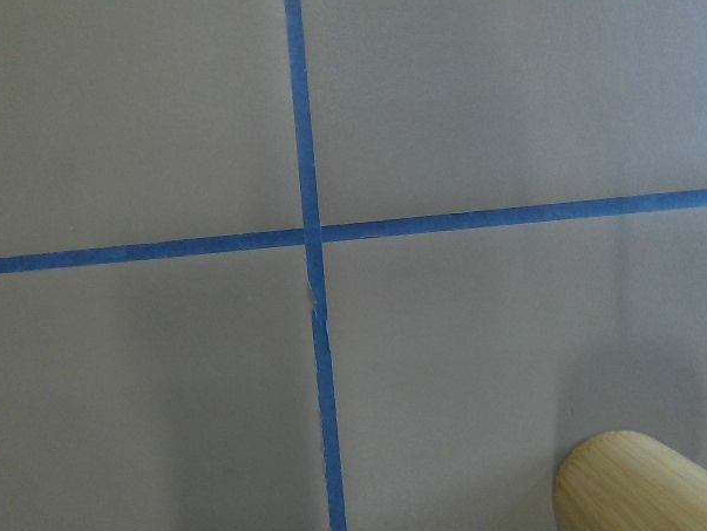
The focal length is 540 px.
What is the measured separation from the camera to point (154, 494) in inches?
13.13

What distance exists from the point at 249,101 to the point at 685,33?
0.263 metres

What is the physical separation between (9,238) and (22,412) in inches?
4.24

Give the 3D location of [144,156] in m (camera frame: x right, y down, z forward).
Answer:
(-0.127, -0.066, 0.332)

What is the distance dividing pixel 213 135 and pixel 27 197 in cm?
12.2

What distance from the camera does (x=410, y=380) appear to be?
32.6 cm

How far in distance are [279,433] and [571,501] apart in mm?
171

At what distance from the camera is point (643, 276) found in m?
0.320

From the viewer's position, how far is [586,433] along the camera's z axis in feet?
1.056

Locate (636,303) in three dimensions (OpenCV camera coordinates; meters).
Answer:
(0.168, 0.022, 0.320)

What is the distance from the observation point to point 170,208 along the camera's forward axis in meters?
0.332

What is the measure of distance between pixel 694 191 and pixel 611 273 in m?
0.069

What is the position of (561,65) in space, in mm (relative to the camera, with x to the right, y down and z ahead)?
(124, -119, 322)

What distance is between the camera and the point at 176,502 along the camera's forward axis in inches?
13.11

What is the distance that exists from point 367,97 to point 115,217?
0.557 feet

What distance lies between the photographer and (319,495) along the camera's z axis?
1.080ft

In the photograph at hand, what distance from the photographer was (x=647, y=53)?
320 mm

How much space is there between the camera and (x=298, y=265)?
12.95 inches
